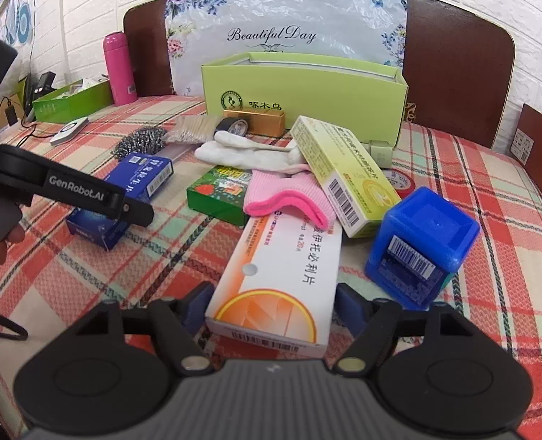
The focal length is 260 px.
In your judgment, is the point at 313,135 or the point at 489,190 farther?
the point at 489,190

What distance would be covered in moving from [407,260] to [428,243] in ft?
0.058

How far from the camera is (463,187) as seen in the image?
253 millimetres

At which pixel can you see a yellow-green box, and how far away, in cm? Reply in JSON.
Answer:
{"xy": [347, 177], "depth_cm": 18.3}

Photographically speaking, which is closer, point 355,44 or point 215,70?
point 215,70

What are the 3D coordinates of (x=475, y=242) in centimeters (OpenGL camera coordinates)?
(18.8, -2.0, -19.0)

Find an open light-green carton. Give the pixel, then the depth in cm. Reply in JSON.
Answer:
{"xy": [308, 87], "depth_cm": 29.6}

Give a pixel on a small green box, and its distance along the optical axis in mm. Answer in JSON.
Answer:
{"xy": [215, 194], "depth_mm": 208}

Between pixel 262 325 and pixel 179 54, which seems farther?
pixel 179 54

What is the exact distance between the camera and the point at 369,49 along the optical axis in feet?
1.171

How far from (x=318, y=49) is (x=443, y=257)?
42.0 centimetres

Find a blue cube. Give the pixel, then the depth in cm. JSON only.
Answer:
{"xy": [423, 241], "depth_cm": 12.4}

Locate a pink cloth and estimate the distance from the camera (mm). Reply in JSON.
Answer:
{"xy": [290, 198], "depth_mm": 174}

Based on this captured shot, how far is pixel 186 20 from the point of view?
1.375ft

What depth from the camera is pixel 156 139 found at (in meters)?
0.284

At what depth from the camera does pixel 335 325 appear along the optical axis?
131mm

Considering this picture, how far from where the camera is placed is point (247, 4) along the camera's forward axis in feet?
1.213

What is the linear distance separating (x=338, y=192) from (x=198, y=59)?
0.478 metres

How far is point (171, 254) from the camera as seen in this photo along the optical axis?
0.184m

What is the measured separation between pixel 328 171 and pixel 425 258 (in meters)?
0.096

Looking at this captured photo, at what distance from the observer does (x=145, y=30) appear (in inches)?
18.16

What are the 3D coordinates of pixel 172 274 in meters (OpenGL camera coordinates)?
(-0.068, -0.037, -0.171)
